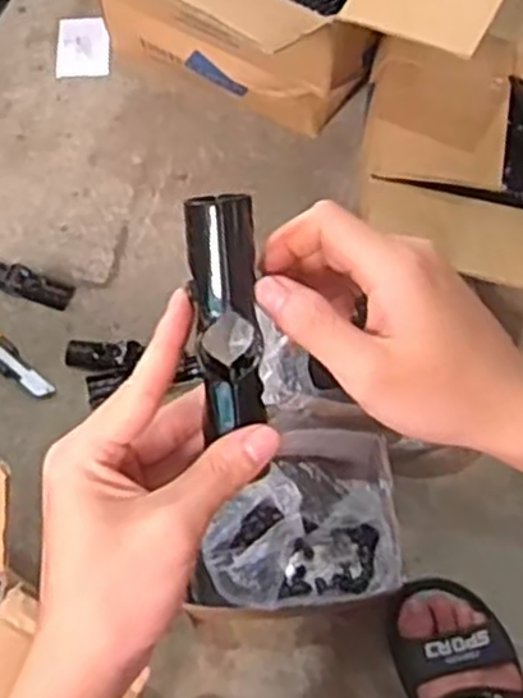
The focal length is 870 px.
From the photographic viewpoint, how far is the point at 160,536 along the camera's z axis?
1.206 feet

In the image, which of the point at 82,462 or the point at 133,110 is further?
the point at 133,110

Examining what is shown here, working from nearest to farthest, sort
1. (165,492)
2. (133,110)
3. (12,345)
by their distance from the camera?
(165,492) → (12,345) → (133,110)

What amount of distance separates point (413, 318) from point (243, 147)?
724mm

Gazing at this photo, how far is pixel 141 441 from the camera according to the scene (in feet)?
1.341

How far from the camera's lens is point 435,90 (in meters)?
0.942

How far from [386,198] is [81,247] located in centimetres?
37.1

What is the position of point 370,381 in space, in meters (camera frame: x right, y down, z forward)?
(0.047, 0.014, 0.380)

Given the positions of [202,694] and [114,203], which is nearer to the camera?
[202,694]

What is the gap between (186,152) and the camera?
3.451ft

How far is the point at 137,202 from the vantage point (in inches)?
40.42

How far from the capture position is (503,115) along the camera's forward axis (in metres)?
0.897

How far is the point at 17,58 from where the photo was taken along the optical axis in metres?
1.106

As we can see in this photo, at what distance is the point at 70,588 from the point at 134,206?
71.0 cm

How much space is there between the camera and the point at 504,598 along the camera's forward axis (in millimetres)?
855

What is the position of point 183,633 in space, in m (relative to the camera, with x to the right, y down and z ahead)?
(-0.071, 0.260, 0.838)

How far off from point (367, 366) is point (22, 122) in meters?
0.825

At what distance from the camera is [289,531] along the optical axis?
2.611 feet

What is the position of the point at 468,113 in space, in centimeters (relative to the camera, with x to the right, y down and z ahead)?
(22.9, -26.1, 94.0)

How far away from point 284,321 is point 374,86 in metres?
0.649

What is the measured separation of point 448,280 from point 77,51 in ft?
2.838

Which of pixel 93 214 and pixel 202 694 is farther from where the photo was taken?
pixel 93 214

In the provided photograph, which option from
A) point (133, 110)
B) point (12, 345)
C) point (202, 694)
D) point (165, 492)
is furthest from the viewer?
point (133, 110)
